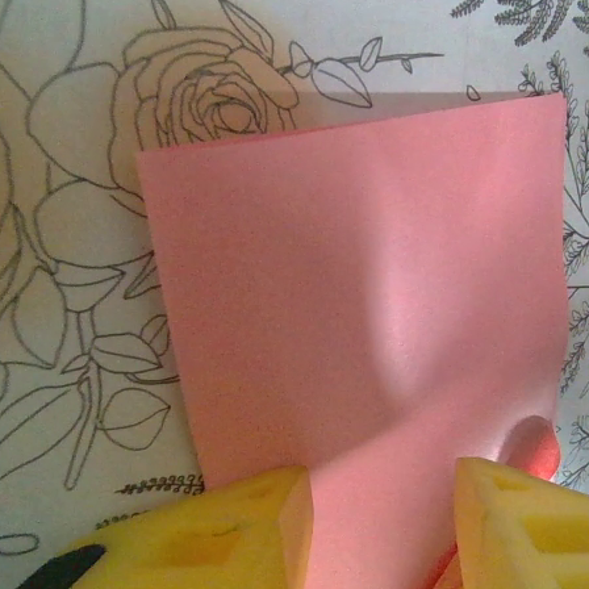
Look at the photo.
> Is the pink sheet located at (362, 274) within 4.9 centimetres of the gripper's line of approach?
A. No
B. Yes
B. Yes
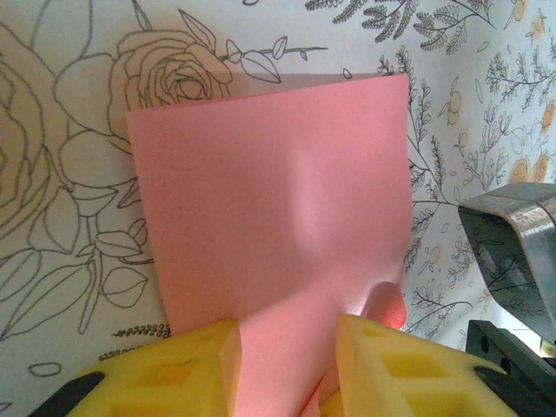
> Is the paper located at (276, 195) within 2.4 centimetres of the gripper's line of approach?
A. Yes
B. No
B. No
